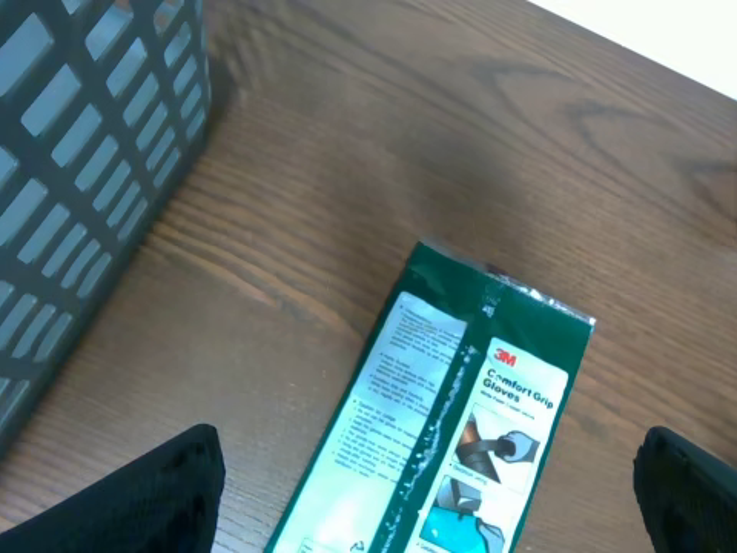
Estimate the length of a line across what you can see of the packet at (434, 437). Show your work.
Physical span ≈ 13.4 cm
Edges: (346, 394), (535, 486)
Span in the image = √((535 − 346)² + (486 − 394)²) = 210 px
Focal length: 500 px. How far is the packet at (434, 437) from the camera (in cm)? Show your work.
Depth = focal length × physical span / span in the image = 500 × 13.4 / 210 = 31.9 cm
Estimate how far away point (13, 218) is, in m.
0.18
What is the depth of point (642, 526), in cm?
33.5
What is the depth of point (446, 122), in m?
0.40
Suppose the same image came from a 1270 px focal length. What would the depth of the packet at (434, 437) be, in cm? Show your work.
Depth = focal length × physical span / span in the image = 1270 × 13.4 / 210 = 81.0 cm
